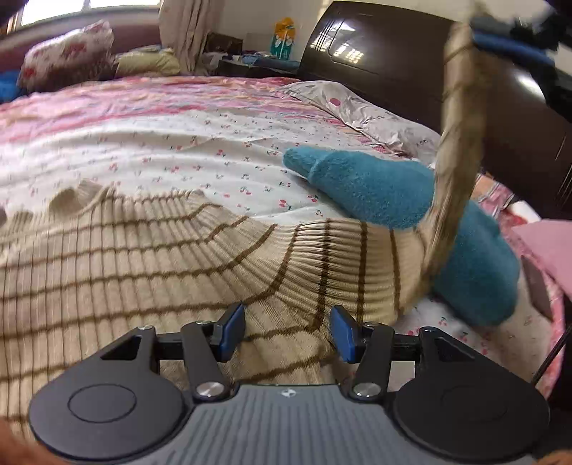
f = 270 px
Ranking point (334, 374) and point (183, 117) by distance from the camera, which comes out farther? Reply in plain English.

Given point (334, 374) and point (183, 117), the farther one from the lens is point (183, 117).

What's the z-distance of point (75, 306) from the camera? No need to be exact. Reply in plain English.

The scene depth at point (75, 306) is 123 millimetres.

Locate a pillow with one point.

(358, 107)

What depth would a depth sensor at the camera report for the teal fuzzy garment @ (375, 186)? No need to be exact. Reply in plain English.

From the lens, the teal fuzzy garment @ (375, 186) is about 258 millimetres away.

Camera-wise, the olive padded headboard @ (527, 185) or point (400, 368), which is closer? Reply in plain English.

I'd need a view that shows the olive padded headboard, and this one doesn't.

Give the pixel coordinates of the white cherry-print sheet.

(179, 150)

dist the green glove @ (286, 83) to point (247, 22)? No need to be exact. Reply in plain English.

I can't tell, because I don't see any green glove.

